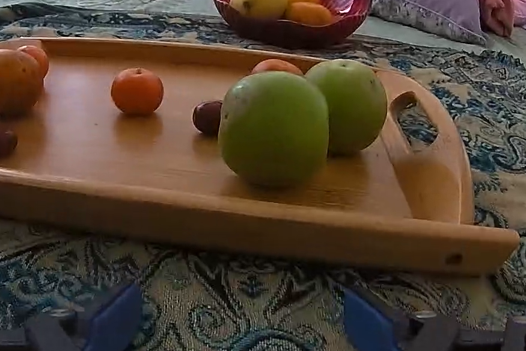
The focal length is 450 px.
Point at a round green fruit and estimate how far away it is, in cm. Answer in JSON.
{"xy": [274, 119], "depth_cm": 20.1}
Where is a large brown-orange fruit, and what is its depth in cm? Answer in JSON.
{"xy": [7, 79], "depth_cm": 25.2}
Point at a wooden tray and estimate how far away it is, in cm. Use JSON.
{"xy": [87, 165], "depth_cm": 23.7}
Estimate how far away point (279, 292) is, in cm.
17.5
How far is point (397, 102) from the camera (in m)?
0.321
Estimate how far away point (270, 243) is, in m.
0.183
